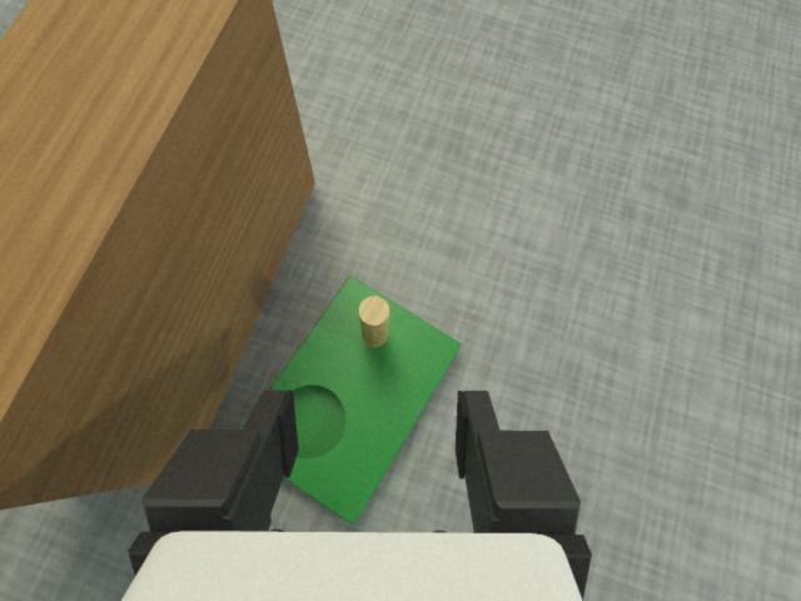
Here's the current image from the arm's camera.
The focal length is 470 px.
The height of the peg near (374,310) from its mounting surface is 4cm.
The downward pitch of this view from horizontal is 73 deg.
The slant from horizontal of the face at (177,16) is 0 deg.
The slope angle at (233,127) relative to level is 90 deg.
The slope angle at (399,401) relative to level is 0 deg.
